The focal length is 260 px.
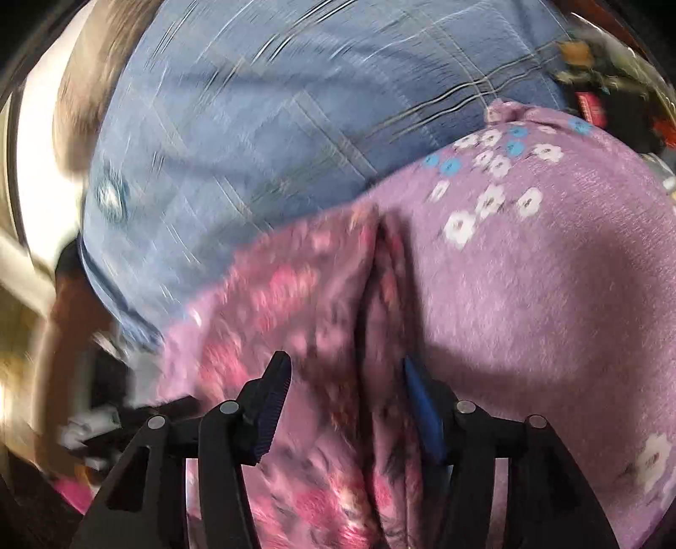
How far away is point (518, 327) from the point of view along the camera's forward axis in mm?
95

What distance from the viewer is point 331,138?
8.24 inches

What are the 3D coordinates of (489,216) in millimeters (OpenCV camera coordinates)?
(85, -41, 129)

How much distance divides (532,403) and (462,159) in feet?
0.575

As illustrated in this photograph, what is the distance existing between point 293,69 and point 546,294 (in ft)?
0.823

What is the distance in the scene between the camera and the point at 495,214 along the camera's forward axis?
126 millimetres

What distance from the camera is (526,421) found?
0.198ft

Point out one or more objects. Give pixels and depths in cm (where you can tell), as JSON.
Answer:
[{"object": "purple cloth", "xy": [528, 275], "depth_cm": 10.0}, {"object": "brown striped pillow", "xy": [93, 85]}]

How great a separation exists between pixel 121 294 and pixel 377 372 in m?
0.721

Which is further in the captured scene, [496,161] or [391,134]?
[391,134]

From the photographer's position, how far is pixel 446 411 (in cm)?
7.4

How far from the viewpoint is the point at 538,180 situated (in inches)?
4.34

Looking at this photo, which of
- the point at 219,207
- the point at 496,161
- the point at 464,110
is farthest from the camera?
the point at 219,207

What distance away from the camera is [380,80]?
0.539 feet

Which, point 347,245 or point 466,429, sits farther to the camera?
point 347,245

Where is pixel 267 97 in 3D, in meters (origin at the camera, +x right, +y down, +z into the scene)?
(-0.070, -0.178, 0.188)

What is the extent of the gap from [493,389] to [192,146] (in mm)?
351

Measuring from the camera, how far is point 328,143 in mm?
213
